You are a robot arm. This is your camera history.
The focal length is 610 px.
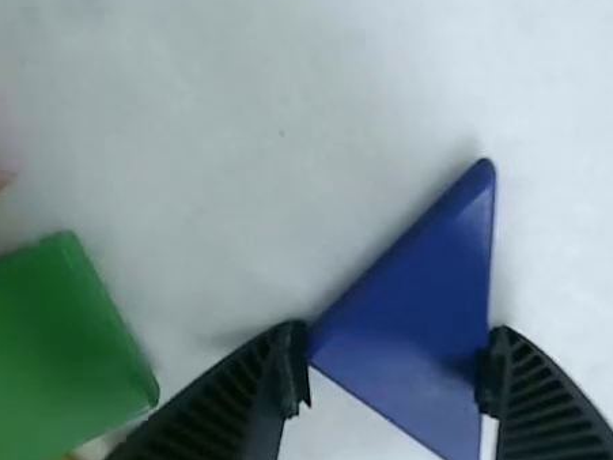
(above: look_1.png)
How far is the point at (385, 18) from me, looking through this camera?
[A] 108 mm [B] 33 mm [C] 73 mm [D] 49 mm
[A]
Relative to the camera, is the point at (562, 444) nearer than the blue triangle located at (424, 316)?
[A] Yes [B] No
[A]
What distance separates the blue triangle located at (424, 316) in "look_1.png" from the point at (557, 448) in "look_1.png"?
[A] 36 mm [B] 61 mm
[A]
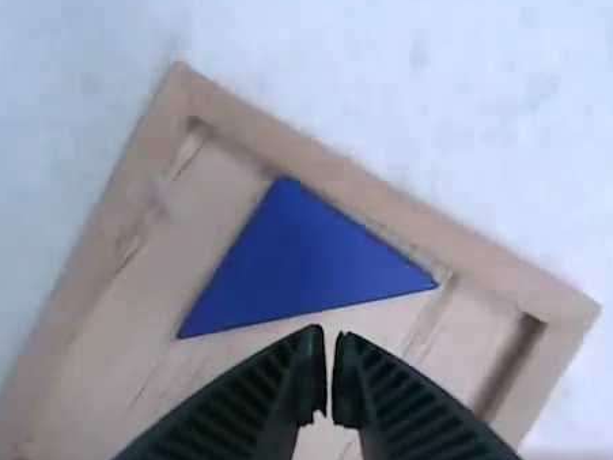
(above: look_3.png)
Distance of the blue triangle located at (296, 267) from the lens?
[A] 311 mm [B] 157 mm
[B]
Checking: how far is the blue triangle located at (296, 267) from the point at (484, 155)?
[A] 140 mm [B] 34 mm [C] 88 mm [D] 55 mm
[D]
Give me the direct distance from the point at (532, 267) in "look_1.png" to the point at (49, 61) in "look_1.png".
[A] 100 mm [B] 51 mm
[A]
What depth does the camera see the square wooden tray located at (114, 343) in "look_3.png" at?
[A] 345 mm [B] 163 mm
[B]
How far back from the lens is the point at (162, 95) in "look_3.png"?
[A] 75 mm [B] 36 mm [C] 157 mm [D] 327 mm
[C]
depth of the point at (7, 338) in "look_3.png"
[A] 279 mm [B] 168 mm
[B]
